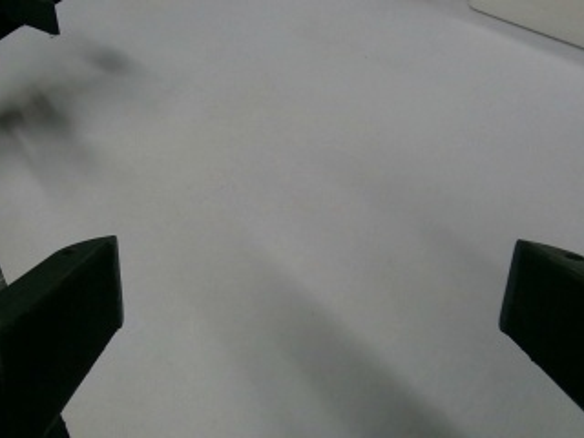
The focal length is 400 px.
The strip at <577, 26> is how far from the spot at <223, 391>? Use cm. My estimate is 24.8 centimetres.
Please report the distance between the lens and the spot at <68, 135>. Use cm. The camera is 30.2 centimetres from the spot at <68, 135>.
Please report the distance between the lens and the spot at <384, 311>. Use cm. Roughly 16.6 centimetres.
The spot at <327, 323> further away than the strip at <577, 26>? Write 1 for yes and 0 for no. 0
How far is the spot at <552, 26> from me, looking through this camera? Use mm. Roughly 220 millimetres.
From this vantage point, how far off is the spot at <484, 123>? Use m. I'd estimate 0.204 metres.
